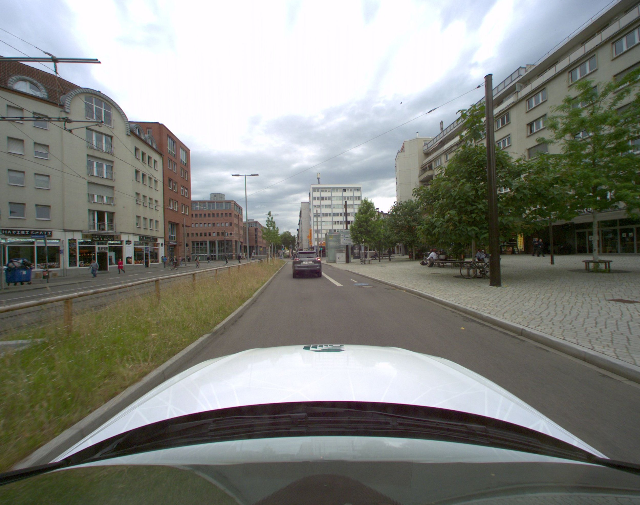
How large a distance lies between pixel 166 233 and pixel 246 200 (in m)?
24.0

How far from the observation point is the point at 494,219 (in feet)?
30.1

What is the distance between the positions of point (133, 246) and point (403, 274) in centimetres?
3264

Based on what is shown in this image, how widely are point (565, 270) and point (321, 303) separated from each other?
13885mm

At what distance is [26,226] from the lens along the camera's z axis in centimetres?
2329

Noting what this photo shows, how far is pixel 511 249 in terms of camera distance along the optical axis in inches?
1203

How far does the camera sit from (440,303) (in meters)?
7.12

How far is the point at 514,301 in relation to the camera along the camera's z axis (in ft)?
21.5

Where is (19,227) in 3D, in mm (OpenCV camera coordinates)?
(-27719, -2290, 22961)

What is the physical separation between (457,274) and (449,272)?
59.7 inches

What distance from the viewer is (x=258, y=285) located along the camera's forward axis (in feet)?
36.6

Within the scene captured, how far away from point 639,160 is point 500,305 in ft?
37.8

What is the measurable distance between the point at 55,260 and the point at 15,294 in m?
23.6

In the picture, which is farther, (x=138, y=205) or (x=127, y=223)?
(x=138, y=205)

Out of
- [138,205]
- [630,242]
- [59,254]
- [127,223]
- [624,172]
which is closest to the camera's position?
[624,172]

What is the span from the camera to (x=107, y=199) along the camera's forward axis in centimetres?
2855

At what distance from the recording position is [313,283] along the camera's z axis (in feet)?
41.3

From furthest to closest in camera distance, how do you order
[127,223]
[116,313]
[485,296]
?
[127,223], [485,296], [116,313]

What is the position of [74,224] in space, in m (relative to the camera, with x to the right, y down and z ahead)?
(-25.34, -2.83, 25.66)

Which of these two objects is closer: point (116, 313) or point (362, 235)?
point (116, 313)

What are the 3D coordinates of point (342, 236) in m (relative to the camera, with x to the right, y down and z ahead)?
(3.07, -2.08, 33.07)

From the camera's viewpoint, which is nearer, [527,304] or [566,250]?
[527,304]

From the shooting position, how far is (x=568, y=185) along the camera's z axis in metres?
10.9
